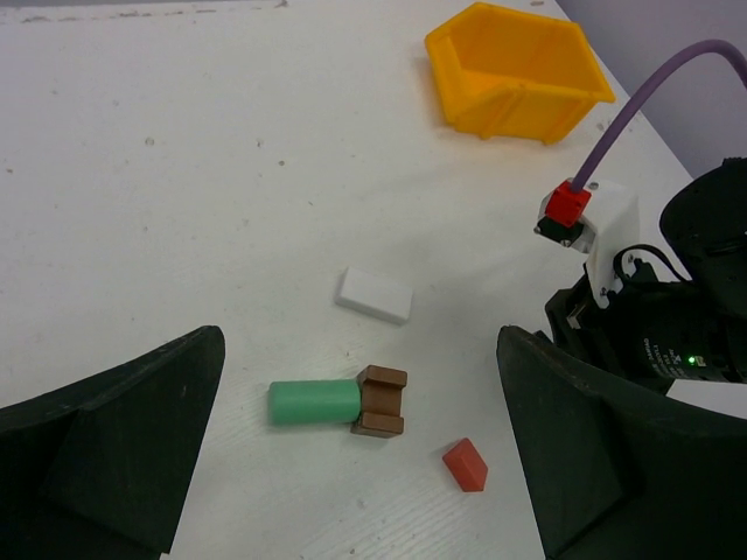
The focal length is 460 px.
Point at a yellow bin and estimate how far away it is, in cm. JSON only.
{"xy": [517, 72], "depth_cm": 57.1}
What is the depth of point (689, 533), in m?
0.063
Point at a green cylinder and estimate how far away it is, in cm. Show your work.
Pixel: (297, 401)
Edges: (268, 403), (359, 400)
Apparent size = √((359 - 268)² + (403 - 400)²) = 91 px
Real size ≈ 6.1 cm
Distance = focal length · real size / apparent size = 460 · 6.1 / 91 = 30.8 cm
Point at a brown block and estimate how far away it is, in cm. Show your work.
Pixel: (382, 384)
Edges: (376, 435), (384, 368)
Apparent size = √((384 - 376)² + (435 - 368)²) = 67 px
Real size ≈ 4.6 cm
Distance = focal length · real size / apparent size = 460 · 4.6 / 67 = 31.6 cm
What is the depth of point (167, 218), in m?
0.350
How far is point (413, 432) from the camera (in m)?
0.344
